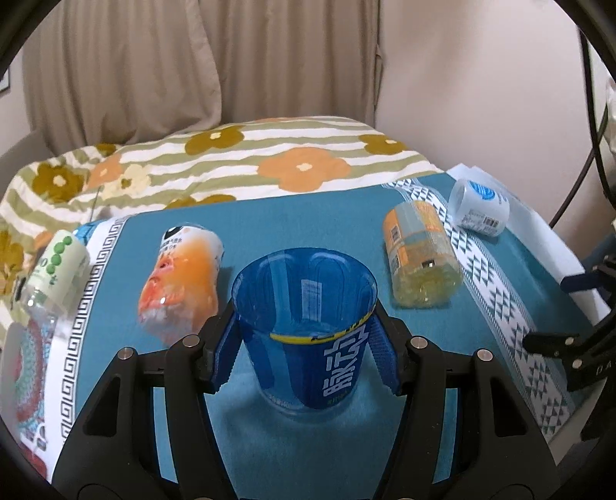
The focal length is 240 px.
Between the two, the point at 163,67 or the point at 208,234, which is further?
the point at 163,67

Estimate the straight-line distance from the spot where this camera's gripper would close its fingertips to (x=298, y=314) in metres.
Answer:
0.012

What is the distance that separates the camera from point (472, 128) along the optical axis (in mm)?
658

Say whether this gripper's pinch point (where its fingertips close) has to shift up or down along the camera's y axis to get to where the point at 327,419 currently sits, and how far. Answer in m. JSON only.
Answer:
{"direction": "down", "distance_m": 0.087}

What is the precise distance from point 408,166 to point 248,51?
3.303ft

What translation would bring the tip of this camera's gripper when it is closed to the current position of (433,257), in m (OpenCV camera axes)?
(0.091, -0.019, 0.021)

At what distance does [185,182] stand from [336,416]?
757 millimetres

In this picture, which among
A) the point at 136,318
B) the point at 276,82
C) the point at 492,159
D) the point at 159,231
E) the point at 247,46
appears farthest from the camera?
the point at 276,82

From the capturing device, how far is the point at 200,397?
52mm

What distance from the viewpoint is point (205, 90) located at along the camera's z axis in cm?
91.3

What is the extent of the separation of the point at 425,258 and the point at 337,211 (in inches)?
5.62

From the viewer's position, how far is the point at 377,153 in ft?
2.678

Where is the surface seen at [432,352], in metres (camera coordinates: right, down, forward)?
(0.043, 0.040, 0.066)

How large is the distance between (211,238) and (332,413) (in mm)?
159

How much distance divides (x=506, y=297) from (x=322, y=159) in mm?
695

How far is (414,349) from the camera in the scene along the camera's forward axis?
0.069m

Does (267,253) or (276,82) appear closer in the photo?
(267,253)

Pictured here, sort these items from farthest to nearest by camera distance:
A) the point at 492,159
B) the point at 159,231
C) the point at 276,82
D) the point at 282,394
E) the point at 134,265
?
the point at 276,82, the point at 492,159, the point at 159,231, the point at 134,265, the point at 282,394

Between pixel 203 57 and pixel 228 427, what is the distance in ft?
4.064

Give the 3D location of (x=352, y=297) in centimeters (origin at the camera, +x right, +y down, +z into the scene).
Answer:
(2.3, 3.1, 11.6)

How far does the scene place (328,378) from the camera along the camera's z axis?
8.6 cm

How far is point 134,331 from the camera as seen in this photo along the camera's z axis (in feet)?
0.513

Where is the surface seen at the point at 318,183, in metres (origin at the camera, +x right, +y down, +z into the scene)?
(0.034, -0.151, 0.672)

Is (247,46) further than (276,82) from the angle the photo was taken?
No

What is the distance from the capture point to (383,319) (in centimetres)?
8.9

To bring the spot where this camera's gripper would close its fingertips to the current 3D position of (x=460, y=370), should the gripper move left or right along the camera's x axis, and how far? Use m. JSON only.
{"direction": "right", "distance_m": 0.054}

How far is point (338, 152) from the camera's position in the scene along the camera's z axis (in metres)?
0.814
